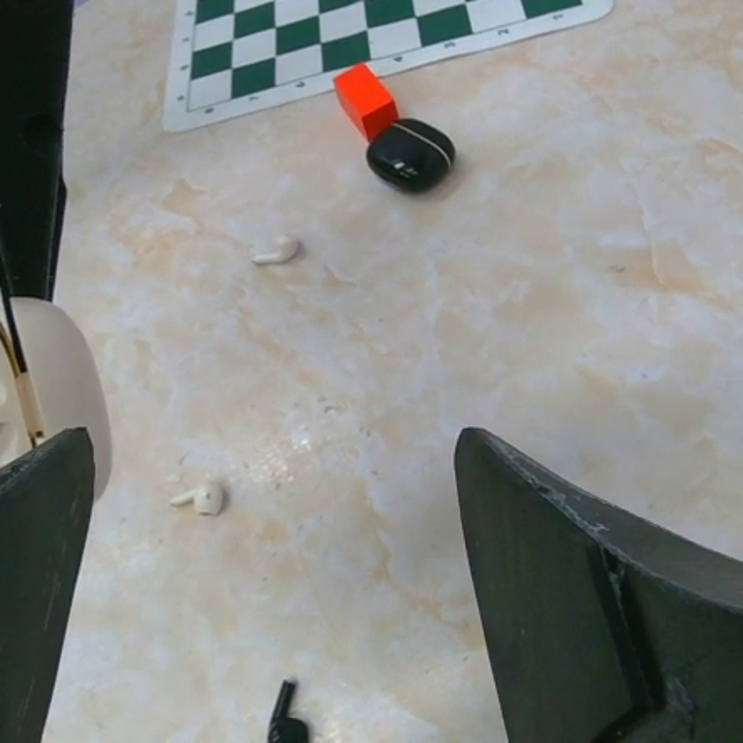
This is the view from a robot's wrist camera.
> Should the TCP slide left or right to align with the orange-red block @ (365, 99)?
To grasp the orange-red block @ (365, 99), the jaws have to slide right.
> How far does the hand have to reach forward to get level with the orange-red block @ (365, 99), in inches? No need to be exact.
Depth-wise, along the approach, the orange-red block @ (365, 99) lies in front of the fingers by 14 in.
